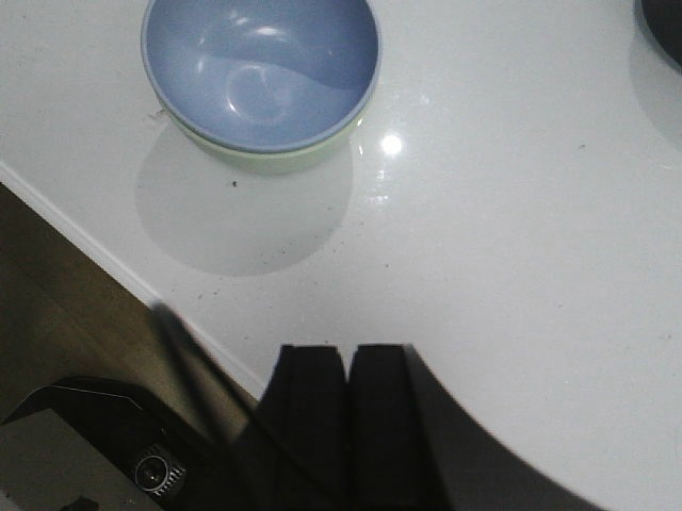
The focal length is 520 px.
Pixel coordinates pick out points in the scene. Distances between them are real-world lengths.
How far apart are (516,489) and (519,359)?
0.26 m

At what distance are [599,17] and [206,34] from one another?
12.10 inches

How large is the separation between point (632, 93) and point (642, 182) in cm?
7.6

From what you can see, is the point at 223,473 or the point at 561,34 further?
the point at 561,34

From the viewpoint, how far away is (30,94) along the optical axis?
1.189 feet

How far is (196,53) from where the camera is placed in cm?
33.7

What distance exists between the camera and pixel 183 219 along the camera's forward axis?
1.101 feet

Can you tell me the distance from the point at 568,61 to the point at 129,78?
1.064 feet

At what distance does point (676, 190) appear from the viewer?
36.6cm

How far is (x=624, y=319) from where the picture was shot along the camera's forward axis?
0.33 m

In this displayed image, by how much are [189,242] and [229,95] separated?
0.10 m

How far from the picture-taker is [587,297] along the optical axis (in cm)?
33.3

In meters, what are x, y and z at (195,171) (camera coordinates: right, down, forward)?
(-0.094, -0.047, 0.349)

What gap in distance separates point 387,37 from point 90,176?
235mm

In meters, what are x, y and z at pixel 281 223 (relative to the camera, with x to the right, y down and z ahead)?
(-0.036, -0.013, 0.339)

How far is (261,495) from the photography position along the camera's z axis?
0.07 meters

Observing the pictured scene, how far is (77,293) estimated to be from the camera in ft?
3.48

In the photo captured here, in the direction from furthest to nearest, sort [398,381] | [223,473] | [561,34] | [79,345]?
1. [79,345]
2. [561,34]
3. [398,381]
4. [223,473]

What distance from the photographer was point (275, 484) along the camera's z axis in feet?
0.25

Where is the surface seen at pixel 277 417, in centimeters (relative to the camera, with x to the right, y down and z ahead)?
(-1.0, 3.0, 9.0)

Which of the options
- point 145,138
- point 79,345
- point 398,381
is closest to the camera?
point 398,381

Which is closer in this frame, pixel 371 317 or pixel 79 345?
pixel 371 317
